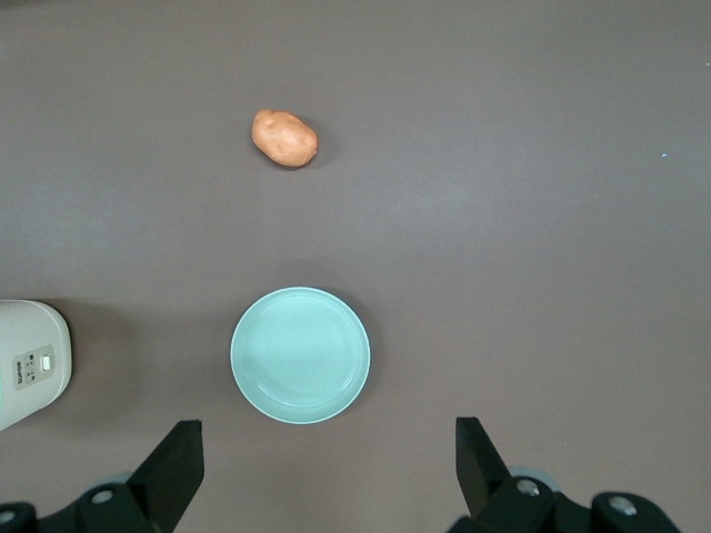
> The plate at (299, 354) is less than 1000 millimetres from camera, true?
Yes
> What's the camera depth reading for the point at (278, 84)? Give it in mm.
From where the picture was taken, the point at (278, 84) is about 615 millimetres away.
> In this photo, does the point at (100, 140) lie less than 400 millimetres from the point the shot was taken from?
No
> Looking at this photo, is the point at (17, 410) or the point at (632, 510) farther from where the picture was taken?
In terms of distance to the camera, between the point at (17, 410) and the point at (632, 510) the larger belongs to the point at (17, 410).
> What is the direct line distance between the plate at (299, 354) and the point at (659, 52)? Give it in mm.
Measured in 3D, the distance from the plate at (299, 354) to the point at (659, 52) is 680 millimetres.
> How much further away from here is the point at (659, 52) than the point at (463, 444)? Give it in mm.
With the point at (463, 444) set to zero depth, the point at (659, 52) sits at 487 millimetres.
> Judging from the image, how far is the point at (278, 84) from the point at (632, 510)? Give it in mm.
In the real scene, the point at (278, 84) and the point at (632, 510) are separated by 639 millimetres, point to point.
